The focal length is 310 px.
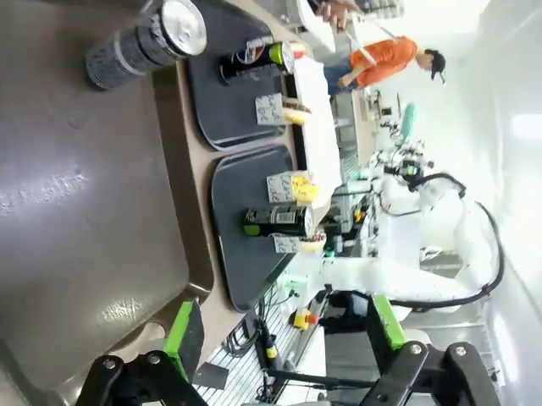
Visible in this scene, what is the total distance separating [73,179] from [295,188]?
0.424 metres

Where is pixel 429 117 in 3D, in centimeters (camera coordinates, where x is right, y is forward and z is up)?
(211.8, 360.2, 120.0)

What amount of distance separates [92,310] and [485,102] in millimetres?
4104

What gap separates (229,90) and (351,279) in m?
0.743

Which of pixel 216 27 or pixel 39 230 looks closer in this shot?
pixel 39 230

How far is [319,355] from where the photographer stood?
1.283 m

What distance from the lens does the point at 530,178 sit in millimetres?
2170

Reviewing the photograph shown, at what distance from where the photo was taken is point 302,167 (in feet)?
2.583

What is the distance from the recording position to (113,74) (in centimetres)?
22.8

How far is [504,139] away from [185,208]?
11.786ft

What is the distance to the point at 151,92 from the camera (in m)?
0.325

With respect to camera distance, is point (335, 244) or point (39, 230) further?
point (335, 244)

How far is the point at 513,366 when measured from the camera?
213.5 centimetres

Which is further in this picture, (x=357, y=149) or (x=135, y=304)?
(x=357, y=149)

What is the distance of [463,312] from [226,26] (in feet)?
13.840

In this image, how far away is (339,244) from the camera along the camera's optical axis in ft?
8.853

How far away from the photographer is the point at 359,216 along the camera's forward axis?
2.685 m

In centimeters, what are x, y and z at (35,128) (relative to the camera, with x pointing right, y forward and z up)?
(-19.7, 19.8, 6.6)

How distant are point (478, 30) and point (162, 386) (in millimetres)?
4141

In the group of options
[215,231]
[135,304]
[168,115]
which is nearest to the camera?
[135,304]

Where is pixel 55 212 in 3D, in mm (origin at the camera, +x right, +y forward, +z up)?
(-185, 219, -5)

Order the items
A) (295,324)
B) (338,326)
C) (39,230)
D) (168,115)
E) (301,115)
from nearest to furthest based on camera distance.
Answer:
(39,230) → (168,115) → (301,115) → (295,324) → (338,326)

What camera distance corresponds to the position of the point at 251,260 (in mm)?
544
